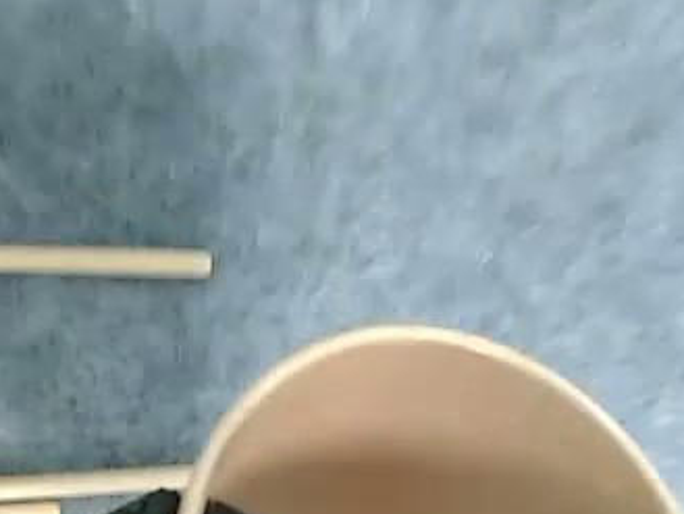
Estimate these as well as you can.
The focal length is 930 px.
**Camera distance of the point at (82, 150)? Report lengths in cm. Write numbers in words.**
Twenty-two centimetres.

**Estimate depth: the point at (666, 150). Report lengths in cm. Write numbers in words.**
Twenty-three centimetres.

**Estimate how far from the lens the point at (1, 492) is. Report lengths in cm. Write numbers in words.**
Twenty-three centimetres.

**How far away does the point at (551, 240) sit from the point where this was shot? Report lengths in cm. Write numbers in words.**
Twenty-three centimetres.

